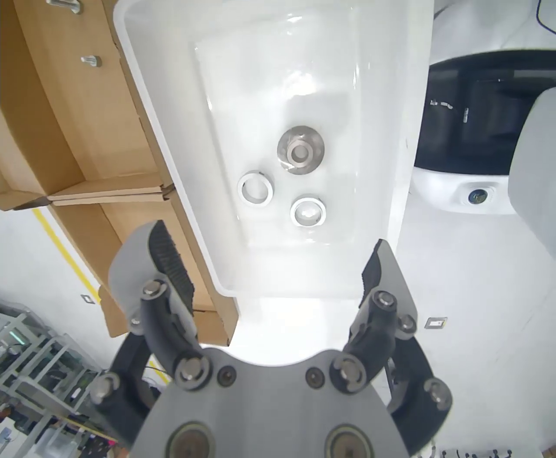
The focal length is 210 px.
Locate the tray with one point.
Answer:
(173, 108)

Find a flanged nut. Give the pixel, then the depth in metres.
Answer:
(301, 149), 0.234 metres

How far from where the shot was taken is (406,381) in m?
0.064

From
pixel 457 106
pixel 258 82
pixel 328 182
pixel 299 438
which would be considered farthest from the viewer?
pixel 457 106

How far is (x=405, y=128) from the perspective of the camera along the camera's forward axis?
6.65 inches

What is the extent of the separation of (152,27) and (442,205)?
0.789 m

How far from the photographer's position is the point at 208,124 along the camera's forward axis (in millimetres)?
257

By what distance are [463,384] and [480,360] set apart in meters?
0.384

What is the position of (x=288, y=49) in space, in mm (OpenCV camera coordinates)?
(17, -187, 205)

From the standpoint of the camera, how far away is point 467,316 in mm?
1215

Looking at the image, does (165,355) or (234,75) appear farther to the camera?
(234,75)

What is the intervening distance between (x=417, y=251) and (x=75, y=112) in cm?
130.9

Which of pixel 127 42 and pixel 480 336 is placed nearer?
pixel 127 42

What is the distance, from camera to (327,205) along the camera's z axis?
284 millimetres

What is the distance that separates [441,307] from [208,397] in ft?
5.334

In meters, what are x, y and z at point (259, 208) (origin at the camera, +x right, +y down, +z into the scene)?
(-0.016, -0.034, 0.306)

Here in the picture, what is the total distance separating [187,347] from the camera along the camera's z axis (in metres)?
0.064

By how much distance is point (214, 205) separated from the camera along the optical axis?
12.56 inches

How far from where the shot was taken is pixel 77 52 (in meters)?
0.233
